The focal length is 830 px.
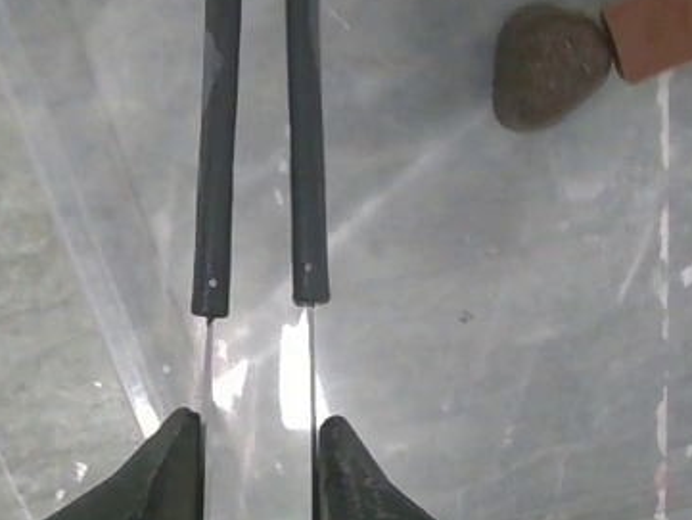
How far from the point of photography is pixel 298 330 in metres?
0.257

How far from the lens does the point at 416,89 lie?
23.6 centimetres

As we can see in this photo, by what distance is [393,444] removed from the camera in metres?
0.268

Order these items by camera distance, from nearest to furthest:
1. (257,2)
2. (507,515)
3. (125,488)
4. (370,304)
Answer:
(125,488) → (257,2) → (370,304) → (507,515)

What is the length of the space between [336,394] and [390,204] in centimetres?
6.3

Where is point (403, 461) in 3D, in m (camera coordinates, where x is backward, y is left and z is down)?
(-0.270, -0.019, 0.066)

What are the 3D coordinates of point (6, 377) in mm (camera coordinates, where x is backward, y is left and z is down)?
(-262, 111, 38)

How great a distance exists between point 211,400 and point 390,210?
0.274ft

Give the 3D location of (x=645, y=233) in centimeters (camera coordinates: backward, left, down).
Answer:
(-24.8, -8.7, -0.7)

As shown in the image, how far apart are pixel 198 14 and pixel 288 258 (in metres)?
0.073

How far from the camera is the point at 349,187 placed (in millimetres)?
244

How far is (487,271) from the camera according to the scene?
25.1 centimetres

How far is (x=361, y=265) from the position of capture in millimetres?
251

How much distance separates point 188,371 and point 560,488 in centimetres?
12.8

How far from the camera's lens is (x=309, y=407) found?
264 millimetres

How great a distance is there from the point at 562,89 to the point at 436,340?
0.083 meters

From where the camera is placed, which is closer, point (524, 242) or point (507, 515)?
point (524, 242)

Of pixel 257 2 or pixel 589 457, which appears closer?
pixel 257 2

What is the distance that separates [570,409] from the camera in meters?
0.265

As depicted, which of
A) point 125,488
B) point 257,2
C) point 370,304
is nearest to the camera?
point 125,488

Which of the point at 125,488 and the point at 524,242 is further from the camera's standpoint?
the point at 524,242

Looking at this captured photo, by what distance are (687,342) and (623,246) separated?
38 millimetres

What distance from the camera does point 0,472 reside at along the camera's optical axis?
0.272 metres
